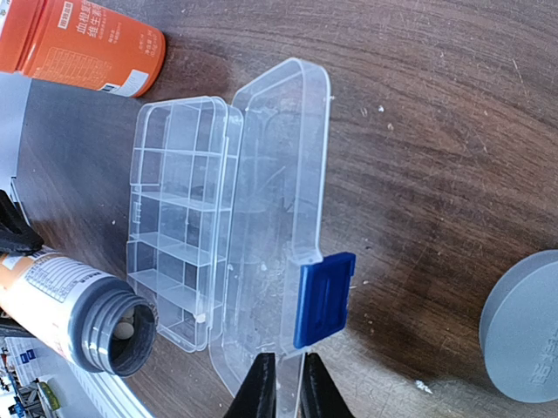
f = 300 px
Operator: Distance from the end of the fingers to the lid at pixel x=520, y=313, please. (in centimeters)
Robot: 7.7 cm.
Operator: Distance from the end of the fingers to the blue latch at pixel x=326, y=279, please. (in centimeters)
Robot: 4.1 cm.
